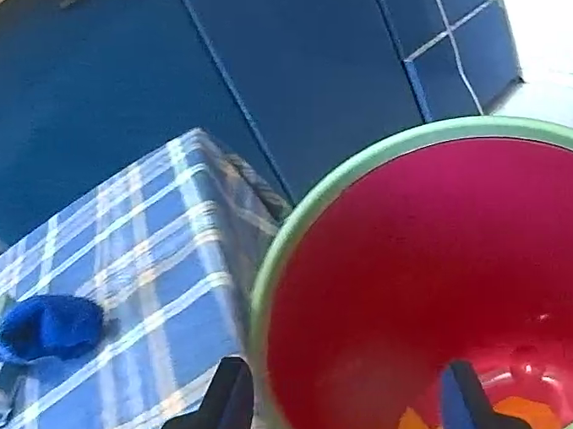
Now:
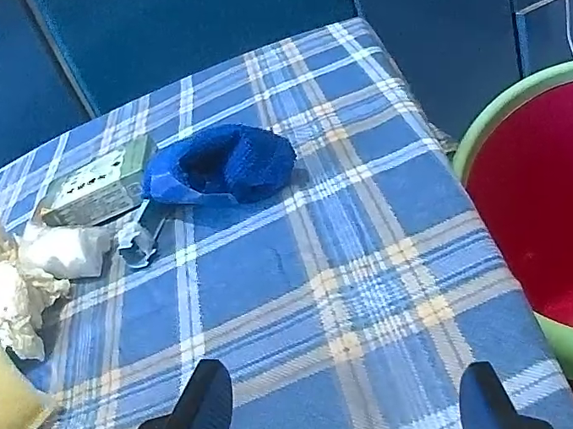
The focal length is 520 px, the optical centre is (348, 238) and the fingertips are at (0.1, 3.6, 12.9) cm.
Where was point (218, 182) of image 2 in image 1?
[38, 348]
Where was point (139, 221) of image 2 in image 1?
out of view
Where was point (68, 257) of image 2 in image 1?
out of view
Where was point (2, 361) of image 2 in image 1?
out of view
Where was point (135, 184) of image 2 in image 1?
out of view
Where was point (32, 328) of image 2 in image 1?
out of view
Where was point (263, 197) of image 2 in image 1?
[83, 352]
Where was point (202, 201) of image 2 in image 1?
[36, 363]
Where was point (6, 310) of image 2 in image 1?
out of view
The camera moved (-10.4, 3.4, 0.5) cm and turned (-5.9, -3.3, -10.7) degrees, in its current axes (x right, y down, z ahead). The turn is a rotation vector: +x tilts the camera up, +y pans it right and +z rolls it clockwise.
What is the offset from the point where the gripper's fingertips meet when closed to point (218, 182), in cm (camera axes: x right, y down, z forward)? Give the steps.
In image 1: (38, 348)
Lens distortion: too large to triangulate
Estimated depth ≈ 27.1 cm
Right of the camera ≈ -7.0 cm
Down from the camera ≈ -3.0 cm
Offset = (right, down, depth) - fingertips = (-7.0, -3.0, 27.1) - (0.1, 3.6, 12.9) = (-7.1, -6.6, 14.2) cm
Between the fingers? no
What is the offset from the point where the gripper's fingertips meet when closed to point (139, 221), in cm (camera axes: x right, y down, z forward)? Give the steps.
In image 1: out of view, so can't triangulate
Estimated depth ≈ 28.7 cm
Right of the camera ≈ -12.2 cm
Down from the camera ≈ -1.0 cm
Offset = (right, down, depth) - fingertips = (-12.2, -1.0, 28.7) - (0.1, 3.6, 12.9) = (-12.3, -4.6, 15.8) cm
Between the fingers? no
